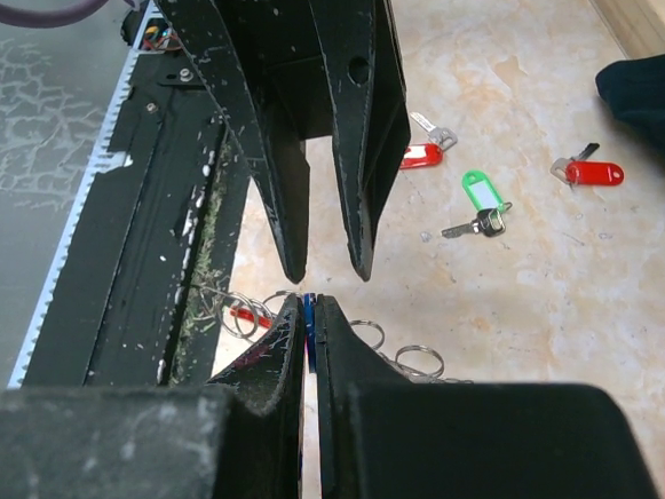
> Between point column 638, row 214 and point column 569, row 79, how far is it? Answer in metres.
around 0.150 metres
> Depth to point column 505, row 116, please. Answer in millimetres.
around 423 millimetres
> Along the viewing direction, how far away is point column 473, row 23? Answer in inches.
around 18.6 inches
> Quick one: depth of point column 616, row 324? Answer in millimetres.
around 342 millimetres
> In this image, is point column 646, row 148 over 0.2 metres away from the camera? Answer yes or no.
yes
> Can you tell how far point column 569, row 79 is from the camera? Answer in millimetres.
around 433 millimetres
